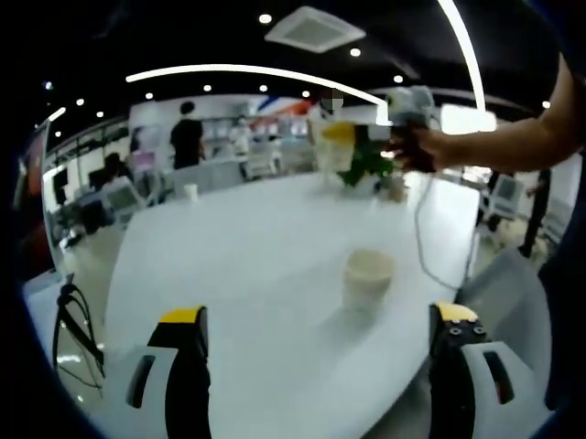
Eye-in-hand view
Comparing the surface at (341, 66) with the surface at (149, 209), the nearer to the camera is the surface at (149, 209).
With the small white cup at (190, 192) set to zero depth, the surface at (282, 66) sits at 3.10 m.
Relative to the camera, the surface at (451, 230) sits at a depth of 0.63 m.
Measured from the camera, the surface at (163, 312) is 0.28 m away.
